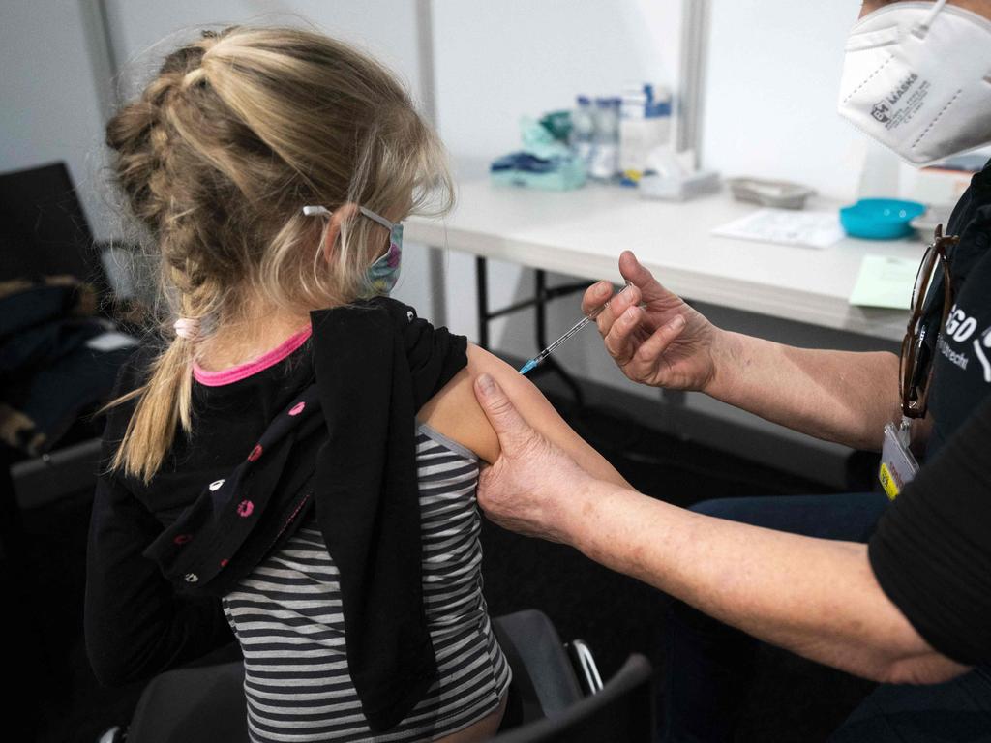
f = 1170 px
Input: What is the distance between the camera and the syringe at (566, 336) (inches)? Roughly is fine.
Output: 43 in.
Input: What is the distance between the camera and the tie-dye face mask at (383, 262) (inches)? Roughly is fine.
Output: 36 in.
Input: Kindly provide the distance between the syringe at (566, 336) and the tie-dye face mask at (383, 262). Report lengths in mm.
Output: 256 mm.
